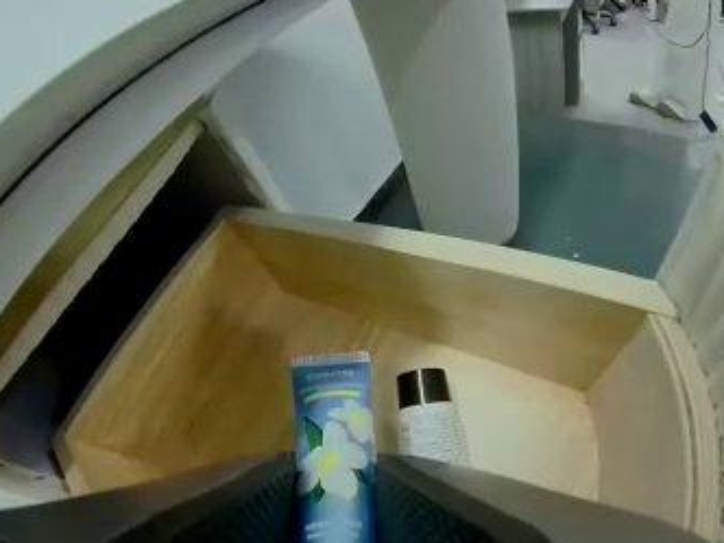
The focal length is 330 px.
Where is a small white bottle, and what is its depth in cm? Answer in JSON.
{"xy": [426, 419], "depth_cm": 17.6}
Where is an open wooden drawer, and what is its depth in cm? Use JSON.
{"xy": [430, 273], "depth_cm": 16.7}
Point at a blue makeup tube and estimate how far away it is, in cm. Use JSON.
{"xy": [332, 469], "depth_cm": 10.0}
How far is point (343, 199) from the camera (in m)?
0.98
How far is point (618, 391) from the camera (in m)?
0.13
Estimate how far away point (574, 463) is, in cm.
15.7
